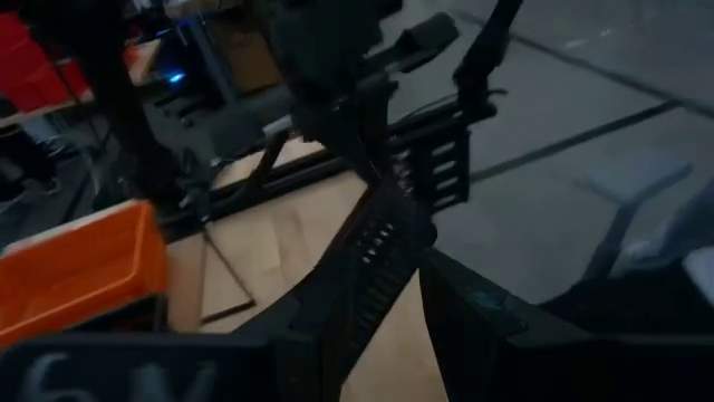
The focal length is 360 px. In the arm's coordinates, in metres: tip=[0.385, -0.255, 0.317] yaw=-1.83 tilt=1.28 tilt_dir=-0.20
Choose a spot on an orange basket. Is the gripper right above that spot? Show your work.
Orange basket: pixel (73, 277)
Spot straight below the gripper: below the picture
Offset right in the picture ~ -0.351 m
Offset up in the picture ~ 0.179 m
Picture right, in the arm's axes = (cos(yaw), sin(yaw)) = (cos(-1.83), sin(-1.83)) = (-0.256, -0.967)
Picture up, in the arm's axes = (-sin(yaw), cos(yaw)) = (0.967, -0.256)
Move = offset right * picture right + offset up * picture up = -0.351 * (-0.256, -0.967) + 0.179 * (0.967, -0.256) = (0.263, 0.294) m
Goal = tip + move = (0.385, -0.255) + (0.263, 0.294) = (0.648, 0.039) m
Length of the move = sqrt(0.263**2 + 0.294**2) = 0.394 m
Lined up (within 0.02 m)? 0.394 >= 0.02, so no
